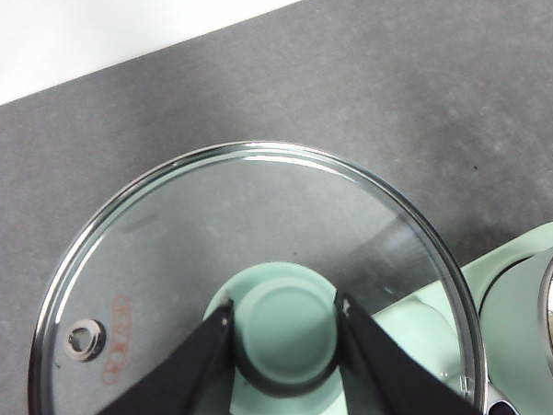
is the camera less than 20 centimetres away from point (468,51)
no
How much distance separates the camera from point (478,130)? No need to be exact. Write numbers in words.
forty-seven centimetres
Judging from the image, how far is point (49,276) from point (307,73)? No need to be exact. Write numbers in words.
thirty-five centimetres
